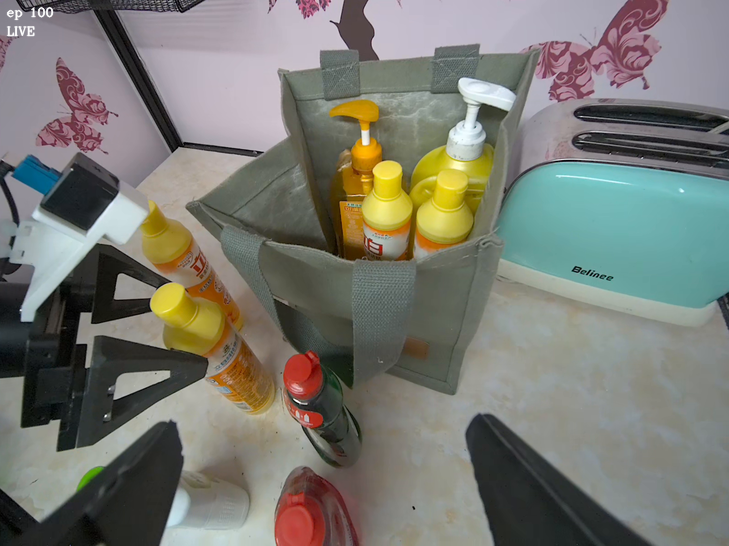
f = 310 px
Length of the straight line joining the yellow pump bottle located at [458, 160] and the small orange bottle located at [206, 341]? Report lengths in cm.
Around 29.8 centimeters
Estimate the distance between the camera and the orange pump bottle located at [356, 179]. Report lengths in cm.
Around 37.2 centimeters
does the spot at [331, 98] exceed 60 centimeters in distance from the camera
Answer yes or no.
No
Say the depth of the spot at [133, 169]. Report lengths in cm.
Around 74.4 centimeters
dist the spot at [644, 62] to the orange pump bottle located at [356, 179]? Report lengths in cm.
Around 47.7 centimeters
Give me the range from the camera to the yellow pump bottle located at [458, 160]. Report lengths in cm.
Around 33.4 centimeters
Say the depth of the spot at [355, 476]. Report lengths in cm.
Around 36.8 centimeters
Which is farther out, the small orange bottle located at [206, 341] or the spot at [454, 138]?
The spot at [454, 138]
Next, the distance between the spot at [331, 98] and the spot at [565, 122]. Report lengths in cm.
Around 29.9 centimeters
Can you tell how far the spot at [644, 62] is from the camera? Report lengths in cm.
Around 50.0 centimeters
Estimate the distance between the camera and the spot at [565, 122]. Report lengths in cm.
Around 41.7 centimeters
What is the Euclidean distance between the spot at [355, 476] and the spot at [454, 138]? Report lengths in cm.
Around 36.9 centimeters
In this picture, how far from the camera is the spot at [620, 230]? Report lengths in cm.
Around 39.4 centimeters
